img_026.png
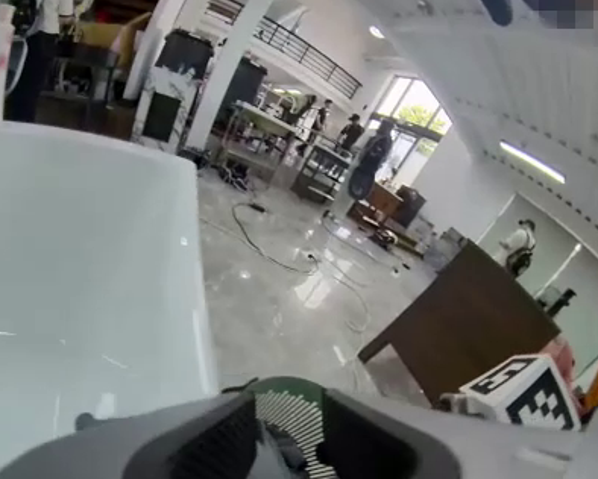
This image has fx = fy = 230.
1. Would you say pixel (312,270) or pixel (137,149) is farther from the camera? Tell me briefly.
Pixel (312,270) is further.
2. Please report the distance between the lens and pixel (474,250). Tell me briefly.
About 761 mm from the camera.
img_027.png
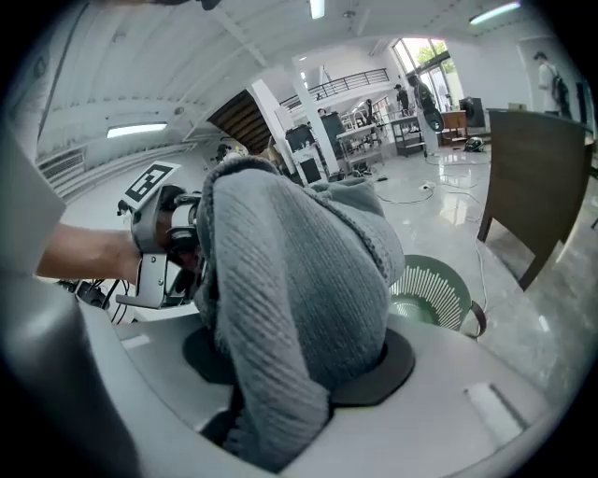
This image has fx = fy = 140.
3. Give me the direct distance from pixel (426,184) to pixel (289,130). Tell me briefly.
It comes to 2662 mm.
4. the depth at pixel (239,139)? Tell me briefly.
About 3728 mm.
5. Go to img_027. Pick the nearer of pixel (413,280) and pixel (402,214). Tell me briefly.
pixel (413,280)
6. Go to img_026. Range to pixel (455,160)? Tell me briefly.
Roughly 4975 mm.
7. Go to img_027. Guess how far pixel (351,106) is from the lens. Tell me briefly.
The camera is 5355 mm from pixel (351,106).
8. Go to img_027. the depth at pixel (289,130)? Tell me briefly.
The depth is 2577 mm.
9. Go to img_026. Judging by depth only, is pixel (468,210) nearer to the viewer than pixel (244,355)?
No
